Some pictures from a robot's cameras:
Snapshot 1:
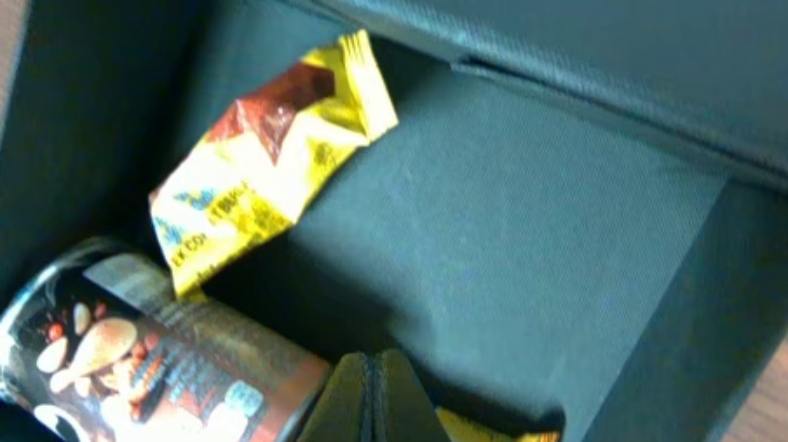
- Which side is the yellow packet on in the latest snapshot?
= left
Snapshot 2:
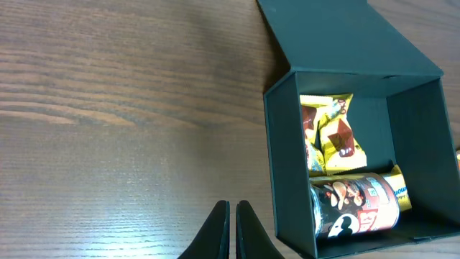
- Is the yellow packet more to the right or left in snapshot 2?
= right
